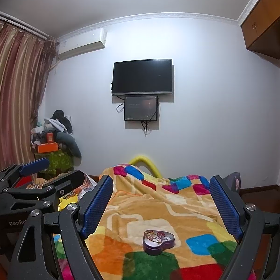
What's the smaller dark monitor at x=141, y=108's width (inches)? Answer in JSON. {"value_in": 15.2}
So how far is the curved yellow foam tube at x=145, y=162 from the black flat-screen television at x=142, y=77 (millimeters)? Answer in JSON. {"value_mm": 1013}
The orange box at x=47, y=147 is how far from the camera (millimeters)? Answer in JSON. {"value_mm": 1337}
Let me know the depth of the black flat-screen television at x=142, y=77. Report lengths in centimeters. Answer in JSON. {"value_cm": 156.7}
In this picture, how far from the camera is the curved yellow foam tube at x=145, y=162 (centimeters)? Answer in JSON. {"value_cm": 171.3}
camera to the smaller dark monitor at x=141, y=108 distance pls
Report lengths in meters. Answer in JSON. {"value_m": 1.610}
